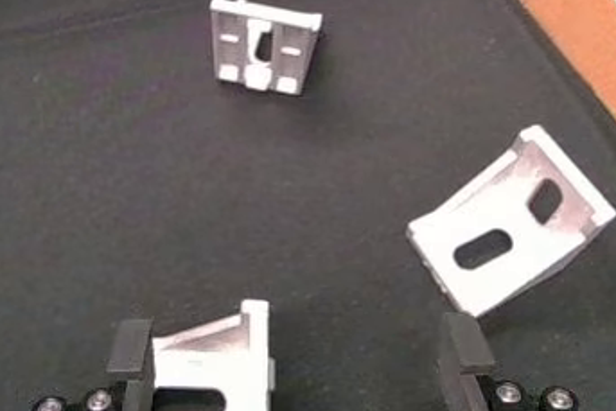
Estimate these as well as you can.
What's the grasp width for the bracket at pixel [498, 218] in centimeters? A rough figure will do. 4 cm
Depth reading at the bracket at pixel [498, 218] in centimeters? A rough figure will do. 23 cm
